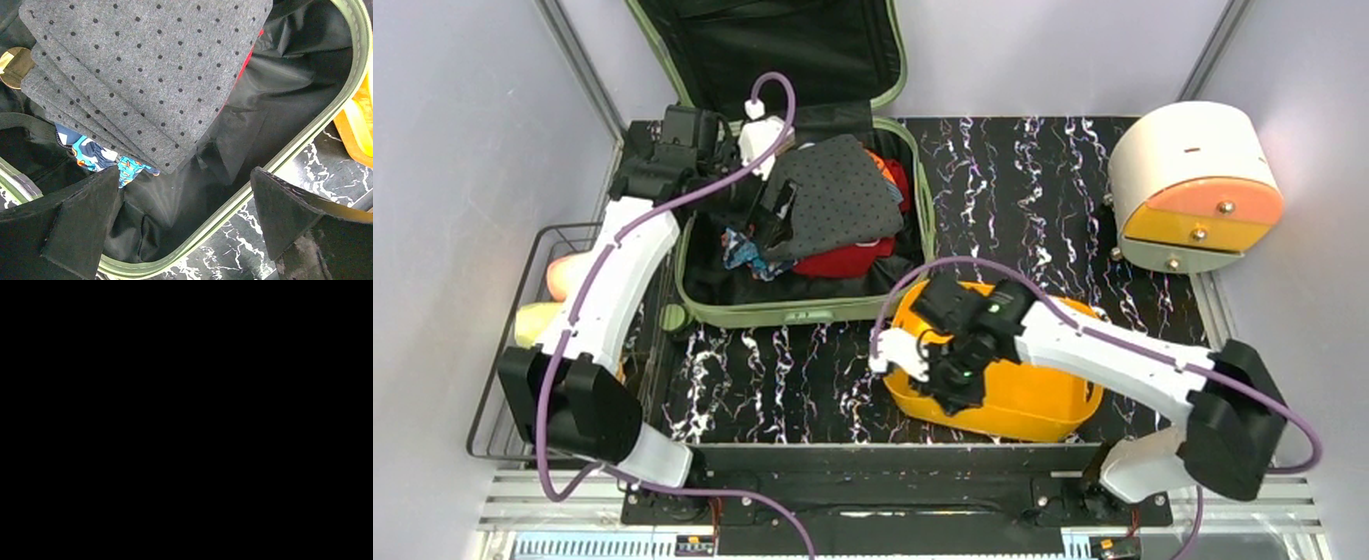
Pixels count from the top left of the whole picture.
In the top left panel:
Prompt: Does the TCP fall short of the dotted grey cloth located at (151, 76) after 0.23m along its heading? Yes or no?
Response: No.

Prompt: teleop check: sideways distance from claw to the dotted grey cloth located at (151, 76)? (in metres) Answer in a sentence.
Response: In the left-right direction, the dotted grey cloth located at (151, 76) is displaced from the claw by 0.033m to the left.

